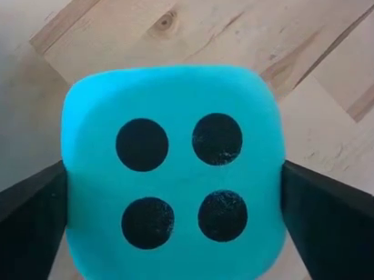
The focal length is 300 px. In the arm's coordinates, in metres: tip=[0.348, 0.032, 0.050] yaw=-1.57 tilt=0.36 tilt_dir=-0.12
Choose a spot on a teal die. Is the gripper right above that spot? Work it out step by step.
Teal die: at (172, 171)
Where the gripper would land: (175, 170)
Gap right in the image ~ -0.003 m
Gap up in the image ~ 0.001 m
Image right, in the arm's axes = (cos(yaw), sin(yaw)) = (cos(-1.57), sin(-1.57)) = (0.001, -1.000)
Image up, in the arm's axes = (-sin(yaw), cos(yaw)) = (1.000, 0.001)
Move = gap right * image right + gap up * image up = -0.003 * (0.001, -1.000) + 0.001 * (1.000, 0.001) = (0.001, 0.003) m
Goal = tip + move = (0.348, 0.032) + (0.001, 0.003) = (0.349, 0.035) m
Length of the move = sqrt(0.001**2 + 0.003**2) = 0.003 m
Lined up (within 0.02 m)? 0.003 < 0.02, so yes
